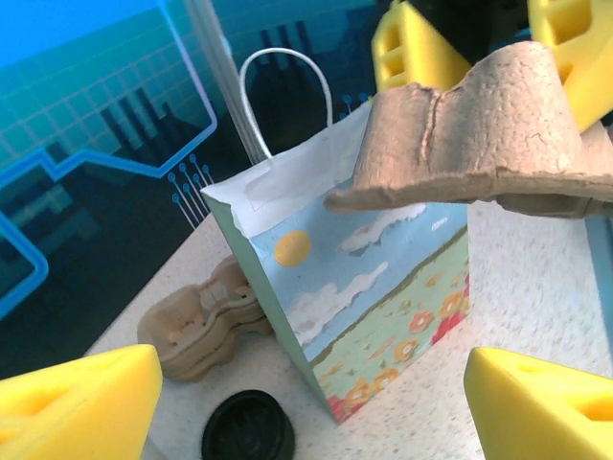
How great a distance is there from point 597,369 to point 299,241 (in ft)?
1.113

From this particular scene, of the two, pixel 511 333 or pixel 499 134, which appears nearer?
pixel 499 134

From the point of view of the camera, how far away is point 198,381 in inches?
19.73

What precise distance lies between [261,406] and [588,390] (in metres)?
0.377

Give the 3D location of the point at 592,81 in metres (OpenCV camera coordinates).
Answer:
(0.079, -0.041, 0.102)

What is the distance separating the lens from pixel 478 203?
24.23 inches

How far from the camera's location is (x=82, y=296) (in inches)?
23.78

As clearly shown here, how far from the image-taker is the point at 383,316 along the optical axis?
36.2 cm

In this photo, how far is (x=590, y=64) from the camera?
0.100 metres

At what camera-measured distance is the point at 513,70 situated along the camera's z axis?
0.095 meters

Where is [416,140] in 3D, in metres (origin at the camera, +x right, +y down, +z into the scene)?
(0.032, -0.026, 0.109)

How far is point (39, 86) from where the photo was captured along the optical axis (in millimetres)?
546

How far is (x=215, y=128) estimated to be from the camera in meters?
0.868

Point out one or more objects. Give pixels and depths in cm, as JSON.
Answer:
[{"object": "printed paper bag", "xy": [374, 278], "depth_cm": 32.9}]

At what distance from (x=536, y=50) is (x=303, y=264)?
0.214 m

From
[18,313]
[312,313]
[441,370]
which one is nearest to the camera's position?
[312,313]

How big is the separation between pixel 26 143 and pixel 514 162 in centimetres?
64.7

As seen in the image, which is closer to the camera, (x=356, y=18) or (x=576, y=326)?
(x=576, y=326)
